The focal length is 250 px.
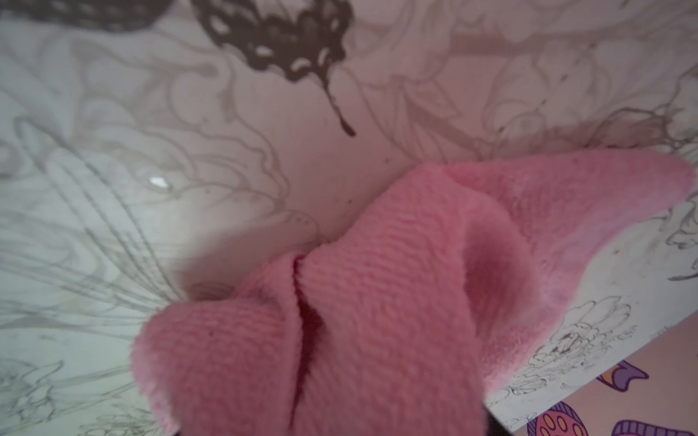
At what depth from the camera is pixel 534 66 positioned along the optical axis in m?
0.063

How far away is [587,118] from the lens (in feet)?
0.249

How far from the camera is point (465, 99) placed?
63 mm

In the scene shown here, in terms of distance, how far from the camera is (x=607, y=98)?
0.241 ft

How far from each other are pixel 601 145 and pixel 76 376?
7.58 inches

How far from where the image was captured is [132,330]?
3.08 inches

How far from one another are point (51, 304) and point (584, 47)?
0.154 metres

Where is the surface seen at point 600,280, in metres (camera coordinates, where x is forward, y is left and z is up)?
(0.142, -0.140, -0.032)

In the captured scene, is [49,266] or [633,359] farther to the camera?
[633,359]

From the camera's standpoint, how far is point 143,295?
72mm

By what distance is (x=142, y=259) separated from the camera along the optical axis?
65 mm

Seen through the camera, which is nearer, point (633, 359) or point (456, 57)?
point (456, 57)

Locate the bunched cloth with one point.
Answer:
(395, 303)

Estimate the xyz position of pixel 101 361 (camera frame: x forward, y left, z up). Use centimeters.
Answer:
(8.3, 8.5, -4.6)

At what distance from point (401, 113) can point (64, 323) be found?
110mm

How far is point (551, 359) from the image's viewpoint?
0.652 ft

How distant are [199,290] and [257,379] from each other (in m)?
0.032

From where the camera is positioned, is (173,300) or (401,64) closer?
(401,64)
